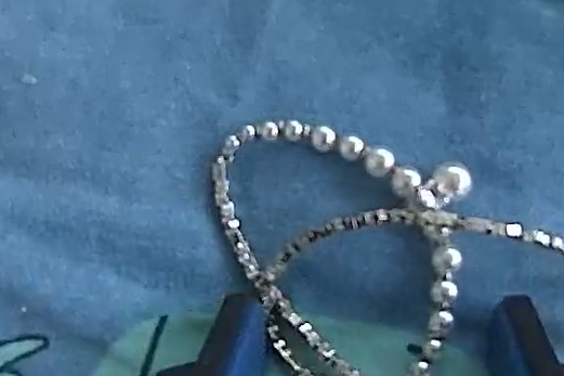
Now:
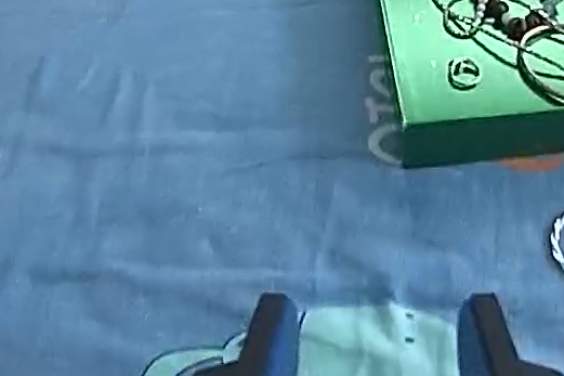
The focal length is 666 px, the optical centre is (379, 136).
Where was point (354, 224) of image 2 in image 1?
[307, 95]
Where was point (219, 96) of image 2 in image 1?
out of view
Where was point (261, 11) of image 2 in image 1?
out of view
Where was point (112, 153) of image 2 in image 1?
out of view
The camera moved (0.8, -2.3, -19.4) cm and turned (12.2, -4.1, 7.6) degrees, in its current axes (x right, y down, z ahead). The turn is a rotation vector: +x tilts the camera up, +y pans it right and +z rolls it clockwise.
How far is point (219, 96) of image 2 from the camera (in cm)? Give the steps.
Match in image 1: out of view, so can't triangulate
Depth by eye ≈ 38.6 cm
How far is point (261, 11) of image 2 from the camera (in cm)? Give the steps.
Match in image 1: out of view, so can't triangulate
Depth by eye ≈ 43.7 cm
